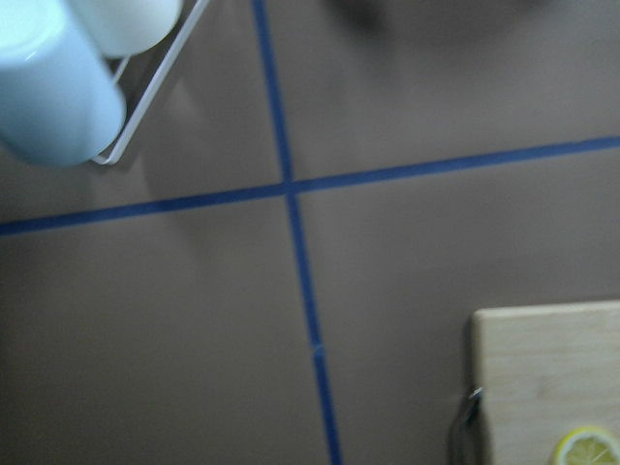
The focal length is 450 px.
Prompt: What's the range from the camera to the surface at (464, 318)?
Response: 0.371 m

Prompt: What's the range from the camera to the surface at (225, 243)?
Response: 0.361 m

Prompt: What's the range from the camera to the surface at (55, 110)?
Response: 0.228 m

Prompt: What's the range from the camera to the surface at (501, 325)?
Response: 0.358 m

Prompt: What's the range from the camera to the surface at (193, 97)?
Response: 0.350 m

